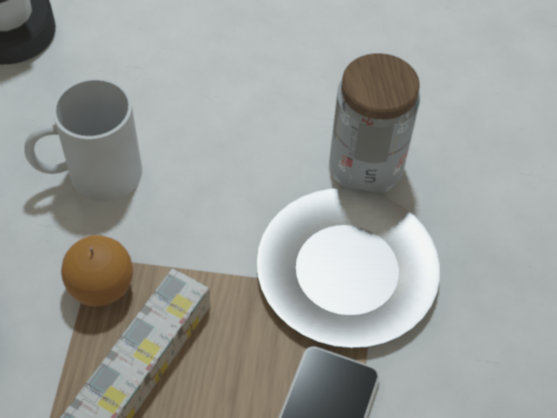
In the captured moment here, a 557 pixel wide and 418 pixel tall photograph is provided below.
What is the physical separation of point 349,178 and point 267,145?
0.348 feet

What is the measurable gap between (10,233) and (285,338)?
299mm

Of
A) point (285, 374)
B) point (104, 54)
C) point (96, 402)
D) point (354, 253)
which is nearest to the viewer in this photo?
point (96, 402)

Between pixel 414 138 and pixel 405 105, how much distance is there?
157 millimetres

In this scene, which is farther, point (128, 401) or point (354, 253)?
point (354, 253)

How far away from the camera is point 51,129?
0.90m

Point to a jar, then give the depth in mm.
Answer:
(373, 122), 872 mm

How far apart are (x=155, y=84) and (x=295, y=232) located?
25.4 cm

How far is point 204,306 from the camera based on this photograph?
87.8cm

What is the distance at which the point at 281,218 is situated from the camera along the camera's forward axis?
0.94 meters

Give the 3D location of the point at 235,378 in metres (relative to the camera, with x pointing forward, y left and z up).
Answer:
(0.857, 0.040, -0.156)

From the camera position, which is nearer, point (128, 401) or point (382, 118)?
point (128, 401)

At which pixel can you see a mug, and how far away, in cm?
(98, 156), 89.7 cm

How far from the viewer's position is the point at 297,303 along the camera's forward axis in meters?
0.89

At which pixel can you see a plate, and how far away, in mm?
[348, 267], 920 mm

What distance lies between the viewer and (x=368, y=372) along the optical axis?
0.85m

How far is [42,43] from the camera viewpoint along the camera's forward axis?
3.474ft

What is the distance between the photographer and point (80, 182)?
94.2 cm

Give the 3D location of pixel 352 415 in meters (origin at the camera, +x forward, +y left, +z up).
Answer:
(0.832, -0.066, -0.184)

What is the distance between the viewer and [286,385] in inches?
33.66
